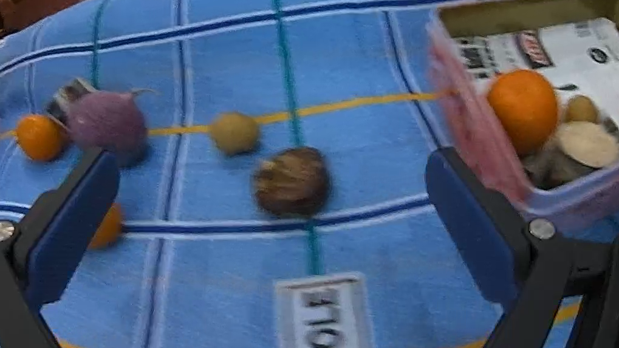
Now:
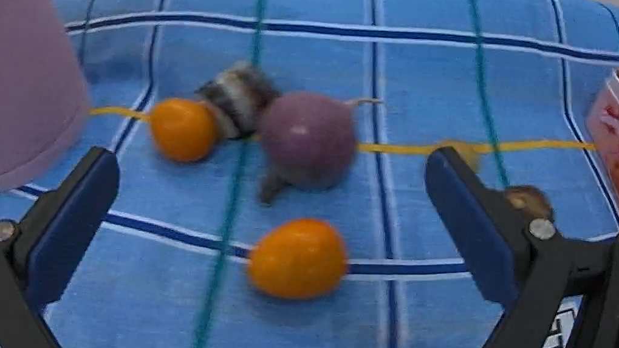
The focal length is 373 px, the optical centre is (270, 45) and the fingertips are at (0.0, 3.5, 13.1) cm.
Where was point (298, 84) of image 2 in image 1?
[125, 88]
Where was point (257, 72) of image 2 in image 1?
[81, 84]
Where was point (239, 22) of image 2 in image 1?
[82, 48]
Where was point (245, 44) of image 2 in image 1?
[87, 64]
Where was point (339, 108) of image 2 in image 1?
[119, 99]
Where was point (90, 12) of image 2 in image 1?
out of view
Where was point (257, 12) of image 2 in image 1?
[94, 36]
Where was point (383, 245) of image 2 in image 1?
[163, 209]
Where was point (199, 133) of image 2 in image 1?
[47, 138]
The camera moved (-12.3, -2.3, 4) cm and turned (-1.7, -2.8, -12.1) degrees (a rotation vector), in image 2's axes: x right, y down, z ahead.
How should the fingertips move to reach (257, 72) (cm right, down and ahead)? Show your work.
Same point in image 1: (81, 84)
Lens distortion: too large to triangulate
Estimated depth: about 21.3 cm
Right of the camera = (x - centre x) * depth / focal length = (257 - 270) * 21.3 / 373 = -0.7 cm
Down from the camera = (y - centre y) * depth / focal length = (72 - 45) * 21.3 / 373 = 1.5 cm
From the fingertips = (right, down, depth) - fingertips = (-0.7, 1.5, 21.3) - (0.0, 3.5, 13.1) = (-0.7, -2.0, 8.2) cm
Between the fingers? no
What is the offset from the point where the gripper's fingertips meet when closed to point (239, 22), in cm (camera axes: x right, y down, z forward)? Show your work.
Same point in image 1: (82, 48)
Lens distortion: too large to triangulate
Estimated depth: about 26.0 cm
Right of the camera = (x - centre x) * depth / focal length = (239 - 270) * 26.0 / 373 = -2.2 cm
Down from the camera = (y - centre y) * depth / focal length = (22 - 45) * 26.0 / 373 = -1.6 cm
From the fingertips = (right, down, depth) - fingertips = (-2.2, -1.6, 26.0) - (0.0, 3.5, 13.1) = (-2.2, -5.1, 12.9) cm
Between the fingers? no
